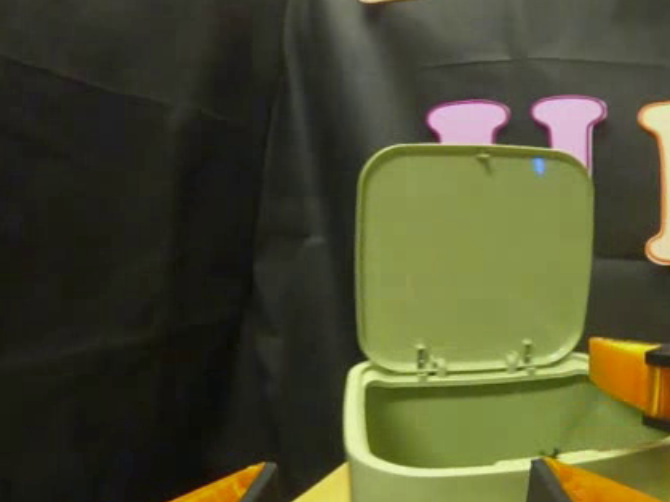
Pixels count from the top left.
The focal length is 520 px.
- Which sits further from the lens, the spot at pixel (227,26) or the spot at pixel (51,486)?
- The spot at pixel (227,26)
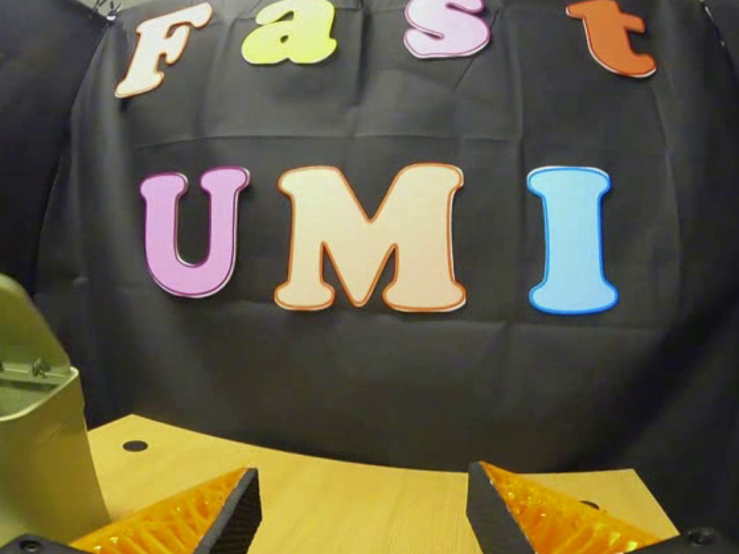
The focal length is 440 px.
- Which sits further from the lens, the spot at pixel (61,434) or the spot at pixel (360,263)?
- The spot at pixel (360,263)
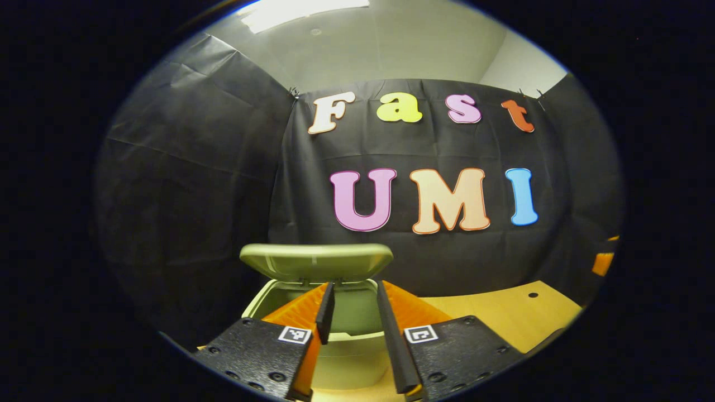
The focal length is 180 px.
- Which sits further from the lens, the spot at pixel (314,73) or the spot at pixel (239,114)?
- The spot at pixel (314,73)
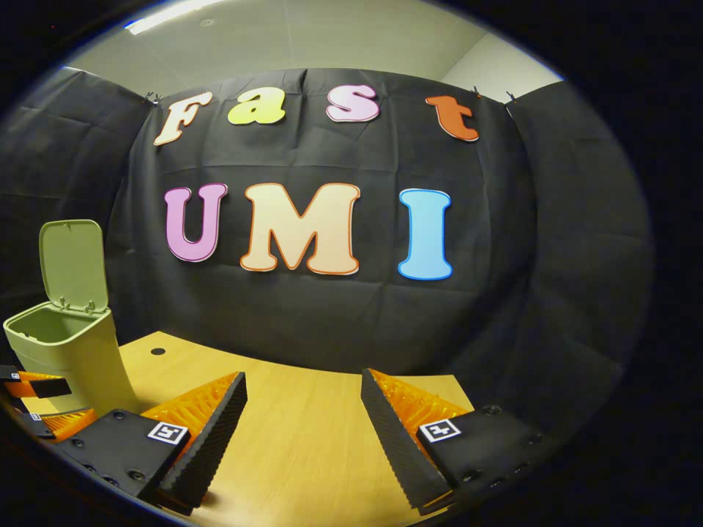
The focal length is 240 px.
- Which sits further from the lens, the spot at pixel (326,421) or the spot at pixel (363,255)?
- The spot at pixel (363,255)
